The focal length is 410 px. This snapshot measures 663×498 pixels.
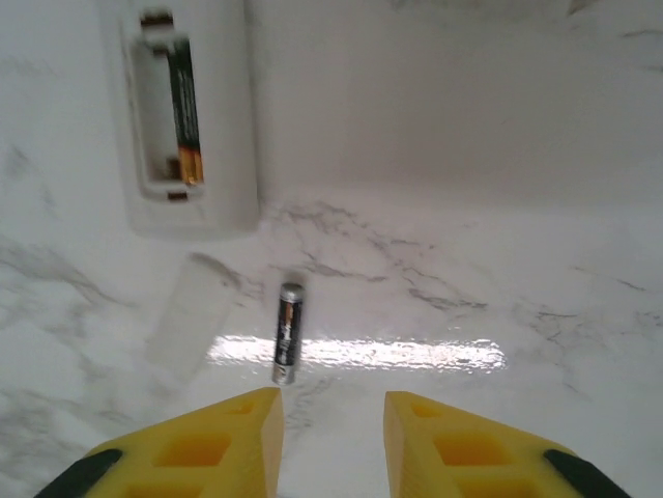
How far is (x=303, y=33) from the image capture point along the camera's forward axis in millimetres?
141

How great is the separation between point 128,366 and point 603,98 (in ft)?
0.72

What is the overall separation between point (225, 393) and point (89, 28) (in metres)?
0.16

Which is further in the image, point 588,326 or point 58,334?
point 58,334

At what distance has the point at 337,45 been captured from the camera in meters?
0.14

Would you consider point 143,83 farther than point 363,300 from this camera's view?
No

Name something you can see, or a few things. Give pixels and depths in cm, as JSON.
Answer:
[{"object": "loose battery", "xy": [289, 332], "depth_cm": 16.6}]

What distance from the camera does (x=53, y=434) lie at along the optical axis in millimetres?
211

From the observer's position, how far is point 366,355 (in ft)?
0.56

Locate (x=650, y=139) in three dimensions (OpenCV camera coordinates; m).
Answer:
(0.104, -0.037, 0.132)

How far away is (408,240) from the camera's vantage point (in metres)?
0.15

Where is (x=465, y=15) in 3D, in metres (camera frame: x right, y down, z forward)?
(0.044, -0.077, 0.132)

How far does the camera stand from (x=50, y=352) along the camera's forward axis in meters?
0.20

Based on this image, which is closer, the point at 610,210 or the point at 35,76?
the point at 610,210

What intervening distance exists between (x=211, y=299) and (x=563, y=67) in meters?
0.16

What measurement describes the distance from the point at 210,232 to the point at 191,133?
1.35 inches

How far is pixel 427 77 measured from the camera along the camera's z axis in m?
0.14

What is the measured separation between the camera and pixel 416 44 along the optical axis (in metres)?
0.14
